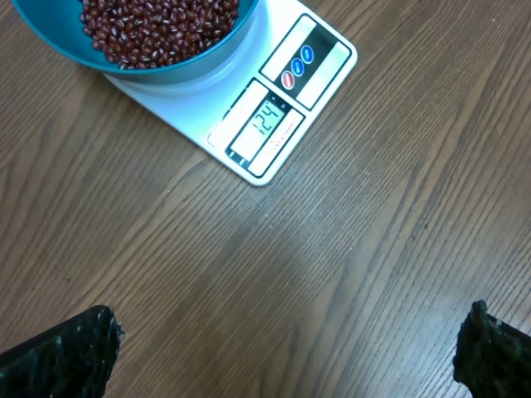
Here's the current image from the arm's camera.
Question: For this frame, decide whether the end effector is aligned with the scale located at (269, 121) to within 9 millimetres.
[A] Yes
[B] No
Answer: B

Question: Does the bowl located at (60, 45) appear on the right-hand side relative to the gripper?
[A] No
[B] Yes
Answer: A

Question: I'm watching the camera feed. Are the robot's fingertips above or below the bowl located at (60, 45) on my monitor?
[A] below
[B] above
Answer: A

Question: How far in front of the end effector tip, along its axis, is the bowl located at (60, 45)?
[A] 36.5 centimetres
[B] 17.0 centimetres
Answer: B

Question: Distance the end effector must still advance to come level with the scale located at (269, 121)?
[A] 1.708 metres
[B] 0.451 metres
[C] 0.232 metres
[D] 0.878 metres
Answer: C

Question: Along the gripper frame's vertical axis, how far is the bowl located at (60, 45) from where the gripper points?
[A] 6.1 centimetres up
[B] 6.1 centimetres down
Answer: A

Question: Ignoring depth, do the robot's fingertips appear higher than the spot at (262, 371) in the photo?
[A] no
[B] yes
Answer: B

